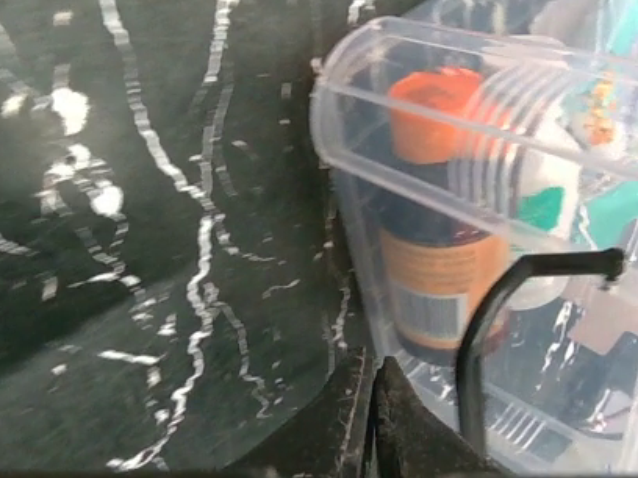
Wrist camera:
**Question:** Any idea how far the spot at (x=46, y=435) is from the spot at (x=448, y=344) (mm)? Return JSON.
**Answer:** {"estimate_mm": 127}

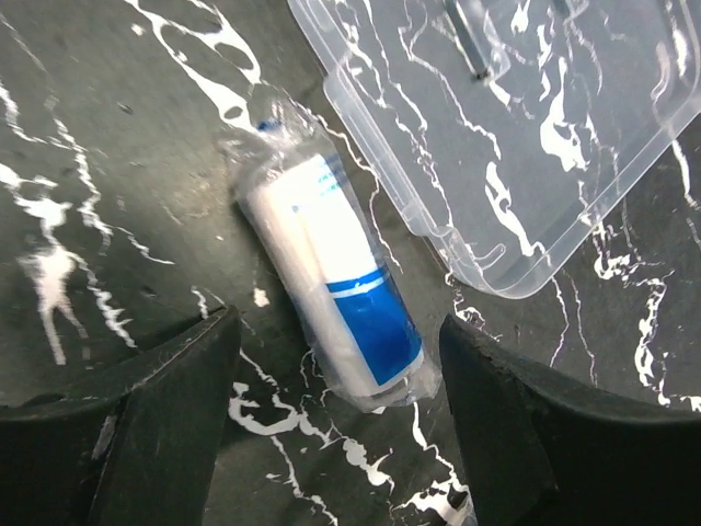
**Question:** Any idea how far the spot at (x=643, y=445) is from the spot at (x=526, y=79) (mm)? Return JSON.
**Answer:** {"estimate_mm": 203}

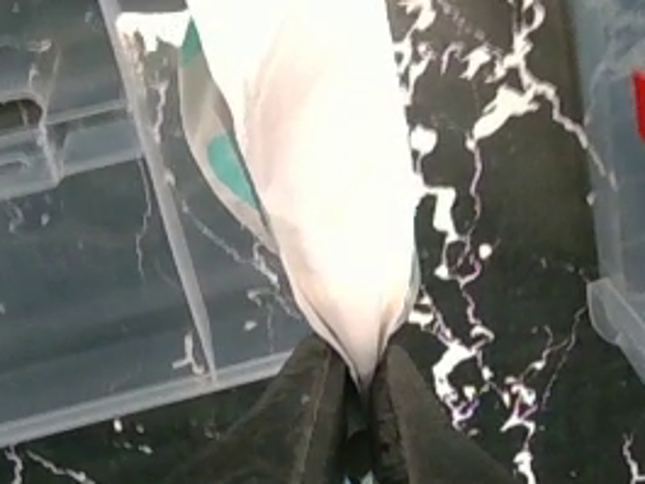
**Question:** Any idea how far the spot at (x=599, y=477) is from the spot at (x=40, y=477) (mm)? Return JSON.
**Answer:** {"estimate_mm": 194}

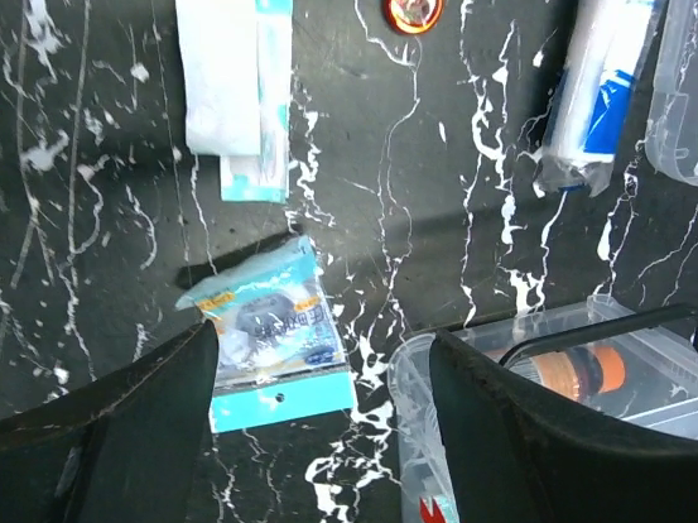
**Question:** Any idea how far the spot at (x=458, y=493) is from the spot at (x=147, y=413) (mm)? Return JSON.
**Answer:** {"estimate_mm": 71}

